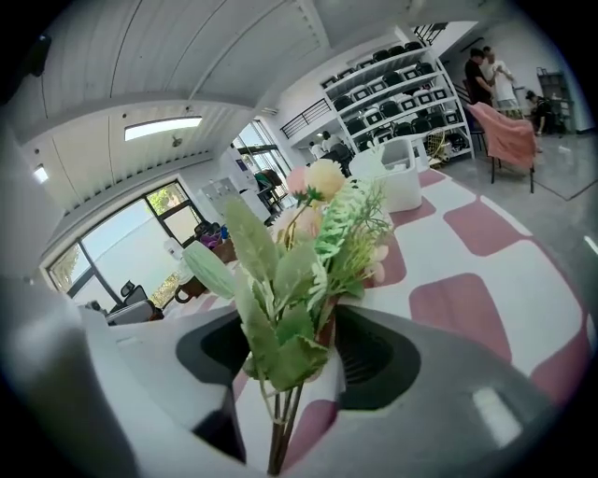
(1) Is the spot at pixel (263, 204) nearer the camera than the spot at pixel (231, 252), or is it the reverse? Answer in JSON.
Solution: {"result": "spot at pixel (231, 252)"}
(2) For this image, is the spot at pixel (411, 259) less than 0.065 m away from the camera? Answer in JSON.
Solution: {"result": false}
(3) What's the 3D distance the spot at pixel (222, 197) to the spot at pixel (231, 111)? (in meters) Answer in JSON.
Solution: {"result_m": 1.96}
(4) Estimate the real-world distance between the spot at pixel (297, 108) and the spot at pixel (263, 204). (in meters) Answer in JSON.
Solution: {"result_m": 4.41}
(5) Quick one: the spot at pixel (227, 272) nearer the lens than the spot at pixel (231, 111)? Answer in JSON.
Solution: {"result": true}
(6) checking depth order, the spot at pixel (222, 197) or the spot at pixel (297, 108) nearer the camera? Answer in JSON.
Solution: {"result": "spot at pixel (222, 197)"}
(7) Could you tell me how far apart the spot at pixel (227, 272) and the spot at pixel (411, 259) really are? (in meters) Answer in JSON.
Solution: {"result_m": 0.28}
